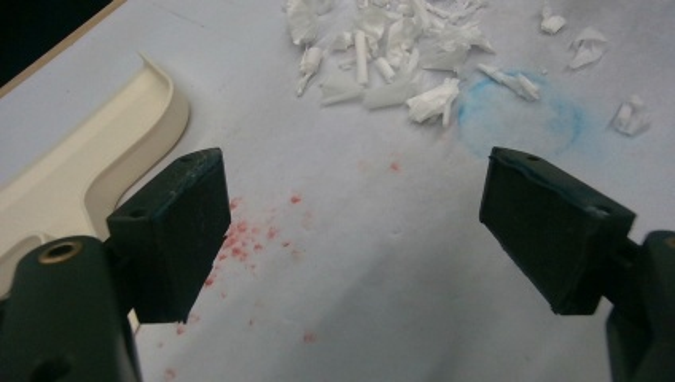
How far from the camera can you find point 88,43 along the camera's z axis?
1.058ft

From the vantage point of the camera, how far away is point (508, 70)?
153 mm

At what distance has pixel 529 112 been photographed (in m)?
0.139

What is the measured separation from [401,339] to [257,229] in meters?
0.075

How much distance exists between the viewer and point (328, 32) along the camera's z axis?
8.26 inches

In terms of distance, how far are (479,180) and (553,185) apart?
0.186 feet

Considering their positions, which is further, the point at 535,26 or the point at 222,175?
the point at 535,26

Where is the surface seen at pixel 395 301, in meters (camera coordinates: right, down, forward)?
(0.021, 0.038, 0.118)

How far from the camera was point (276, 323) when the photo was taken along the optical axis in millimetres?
127

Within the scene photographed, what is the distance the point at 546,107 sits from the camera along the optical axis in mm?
138

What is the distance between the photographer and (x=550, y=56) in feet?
0.492

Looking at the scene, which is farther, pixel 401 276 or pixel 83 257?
pixel 401 276

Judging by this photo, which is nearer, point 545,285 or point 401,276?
point 545,285

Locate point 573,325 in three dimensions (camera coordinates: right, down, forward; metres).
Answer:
(0.069, 0.039, 0.100)

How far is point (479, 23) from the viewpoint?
0.566 feet

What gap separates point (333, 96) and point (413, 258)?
9.6cm

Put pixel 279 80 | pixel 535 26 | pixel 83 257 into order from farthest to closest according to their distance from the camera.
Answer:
pixel 279 80 → pixel 535 26 → pixel 83 257

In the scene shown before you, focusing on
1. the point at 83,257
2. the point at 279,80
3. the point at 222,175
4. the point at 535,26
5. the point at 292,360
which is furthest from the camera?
the point at 279,80

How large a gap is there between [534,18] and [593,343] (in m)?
0.144

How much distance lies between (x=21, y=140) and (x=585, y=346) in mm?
364

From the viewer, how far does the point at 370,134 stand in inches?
6.25

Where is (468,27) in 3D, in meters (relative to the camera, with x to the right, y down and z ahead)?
(0.066, -0.080, 0.169)
